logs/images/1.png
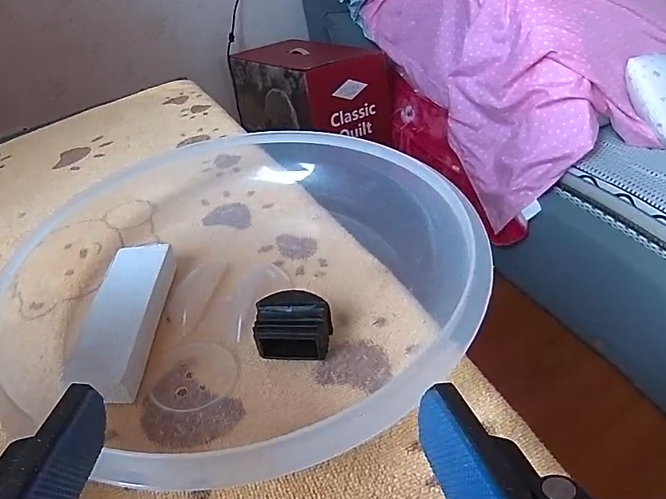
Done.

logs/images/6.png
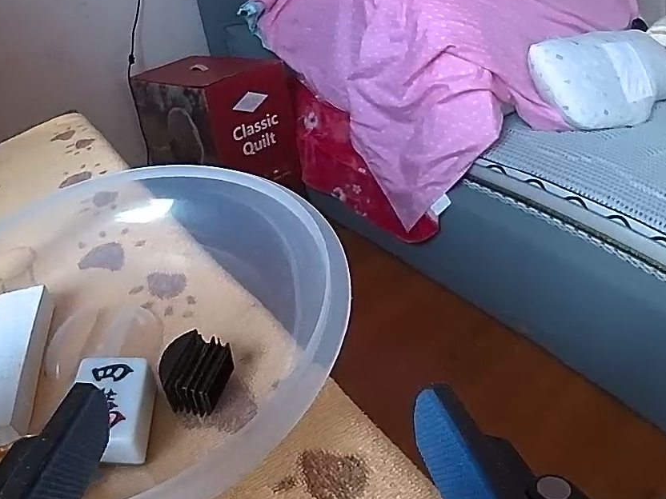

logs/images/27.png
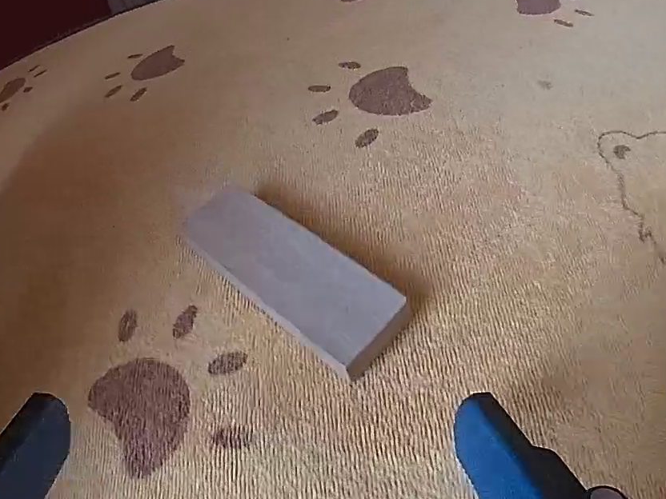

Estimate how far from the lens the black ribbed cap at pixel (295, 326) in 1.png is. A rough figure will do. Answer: Somewhere near 19 cm.
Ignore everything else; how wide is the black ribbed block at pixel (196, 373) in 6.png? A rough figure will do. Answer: My estimate is 3 cm.
